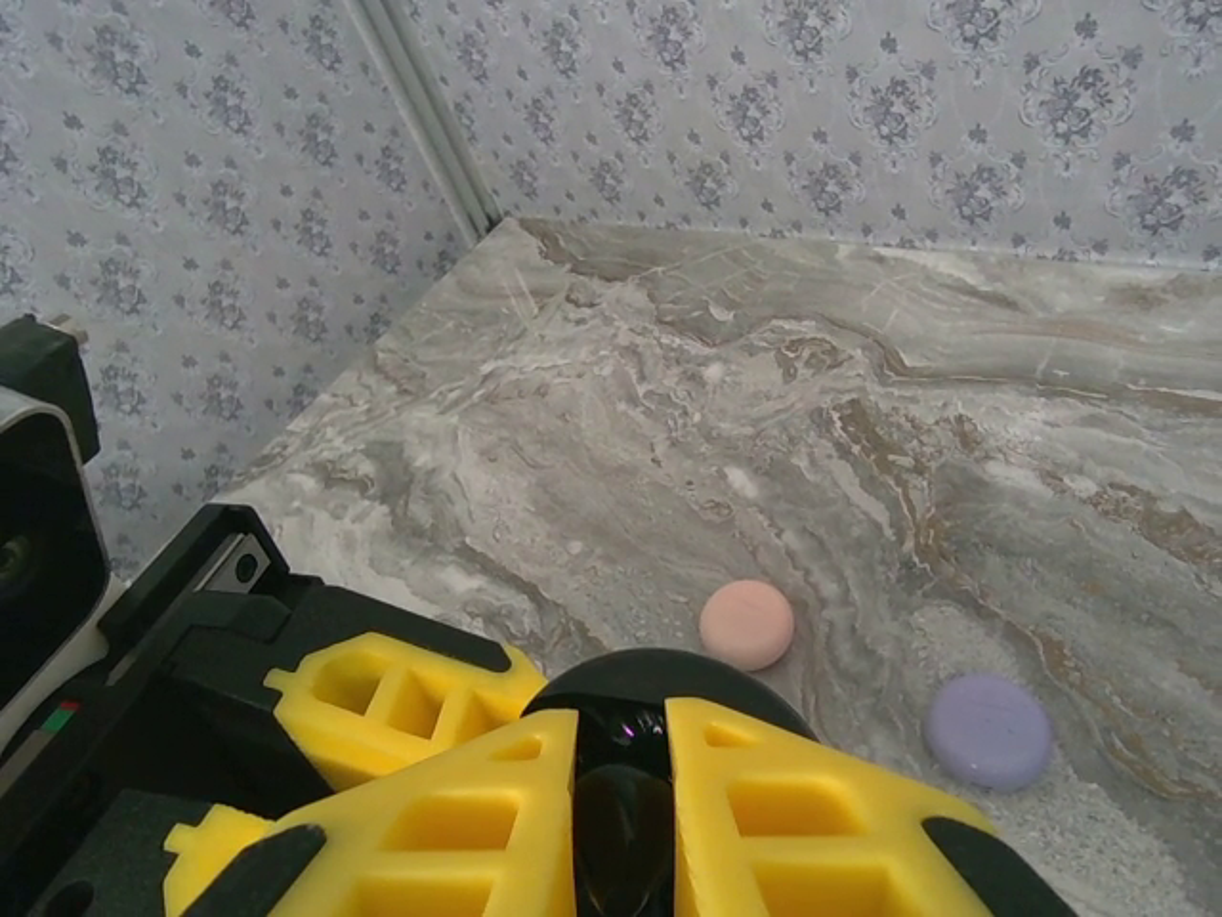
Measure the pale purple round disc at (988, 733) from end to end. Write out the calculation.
Actual span: about 4.8 cm
Endpoints: (972, 784), (1007, 679)
Span in pixels = sqrt((1007 - 972)^2 + (784 - 679)^2) = 111 px
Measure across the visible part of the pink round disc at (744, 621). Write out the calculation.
Actual span: about 4.8 cm
Endpoints: (707, 603), (789, 644)
Span in pixels = sqrt((789 - 707)^2 + (644 - 603)^2) = 92 px
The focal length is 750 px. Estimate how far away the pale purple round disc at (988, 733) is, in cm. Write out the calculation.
Distance from the camera = focal length * actual span / span in pixels = 750 * 4.8 / 111 = 32.4 cm
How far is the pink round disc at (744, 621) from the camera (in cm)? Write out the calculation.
Distance from the camera = focal length * actual span / span in pixels = 750 * 4.8 / 92 = 39.1 cm
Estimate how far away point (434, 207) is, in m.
0.846
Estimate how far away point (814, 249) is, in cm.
62.0
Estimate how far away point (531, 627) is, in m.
0.453
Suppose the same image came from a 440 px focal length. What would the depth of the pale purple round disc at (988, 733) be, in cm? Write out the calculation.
Distance from the camera = focal length * actual span / span in pixels = 440 * 4.8 / 111 = 19.0 cm
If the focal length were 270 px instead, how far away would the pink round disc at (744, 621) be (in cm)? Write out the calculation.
Distance from the camera = focal length * actual span / span in pixels = 270 * 4.8 / 92 = 14.1 cm
